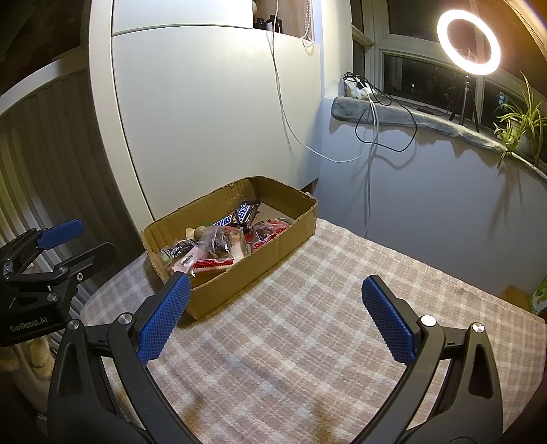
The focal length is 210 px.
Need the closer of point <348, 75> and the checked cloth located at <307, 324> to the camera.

The checked cloth located at <307, 324>

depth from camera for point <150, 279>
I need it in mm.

Roughly 290mm

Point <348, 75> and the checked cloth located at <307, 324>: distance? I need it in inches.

Roughly 34.5in

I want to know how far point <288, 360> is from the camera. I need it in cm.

Roughly 19.6cm

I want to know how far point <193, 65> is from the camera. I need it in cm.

Roughly 29.1cm

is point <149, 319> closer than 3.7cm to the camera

No

